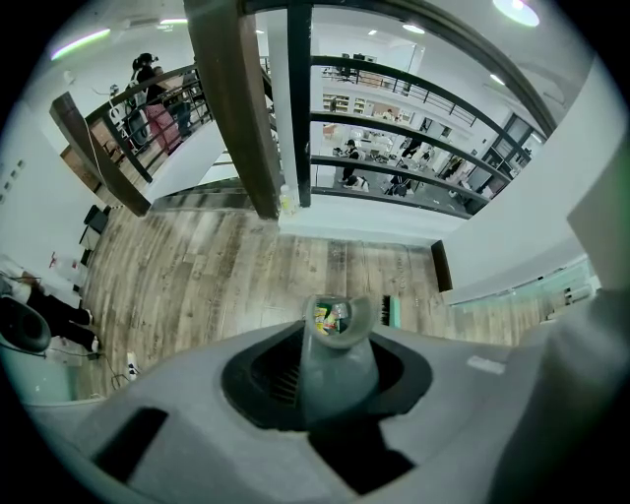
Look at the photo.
I need to know if point (313, 190) is closer than 130 cm to the camera. Return a boolean.
True
Depth of point (411, 269) from the viewer (cm)?
Around 86.5 cm
In this picture, how far from the camera is point (212, 279) (cm)?
Around 78.1 cm
Please tell me the depth of point (293, 298) as seen from the camera. (in cm)
Around 76.6 cm
Kindly provide the distance between point (212, 279) and point (414, 282). (in cm)
Around 125.0 cm
Is it more than 100 cm from the camera to point (313, 267)? Return a boolean.
False
What's the straight distance from point (293, 298) over to point (288, 141) (cm)?
Around 82.6 cm
Give me the range from the camera to point (414, 282). (in cm)
Around 82.8 cm
